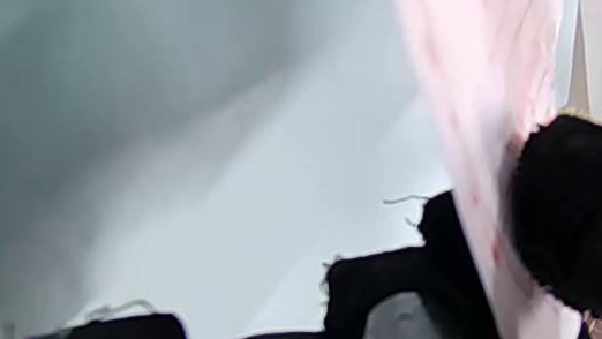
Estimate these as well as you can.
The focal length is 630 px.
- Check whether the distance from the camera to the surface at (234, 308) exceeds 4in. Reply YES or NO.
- YES
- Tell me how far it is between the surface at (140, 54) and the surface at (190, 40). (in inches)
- 0.4in
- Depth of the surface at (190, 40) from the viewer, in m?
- 0.123m
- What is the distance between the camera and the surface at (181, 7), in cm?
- 11.9cm
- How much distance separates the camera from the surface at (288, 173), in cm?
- 16.3cm
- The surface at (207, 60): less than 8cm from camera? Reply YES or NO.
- NO
